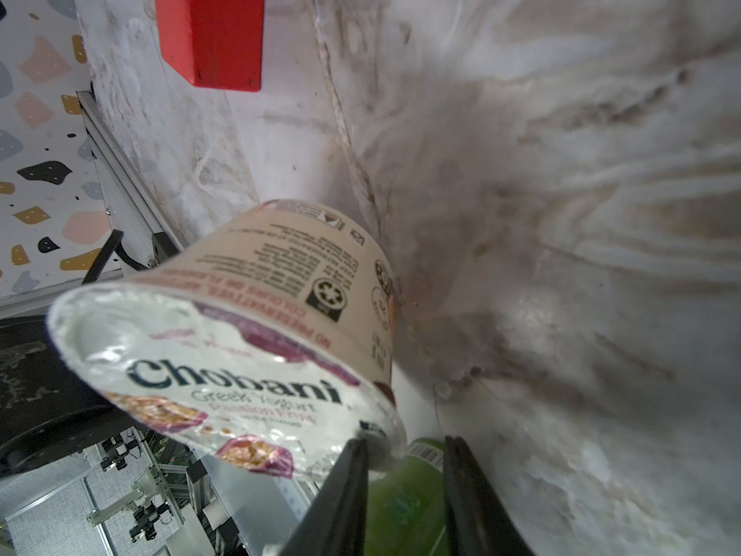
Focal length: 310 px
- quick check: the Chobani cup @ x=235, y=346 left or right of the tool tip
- left
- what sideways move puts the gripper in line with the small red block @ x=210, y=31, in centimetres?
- 7.6 cm left
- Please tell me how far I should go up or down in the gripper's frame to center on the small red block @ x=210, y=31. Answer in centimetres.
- 11.3 cm up
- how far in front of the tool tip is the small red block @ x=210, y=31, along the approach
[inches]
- approximately 3.2 in
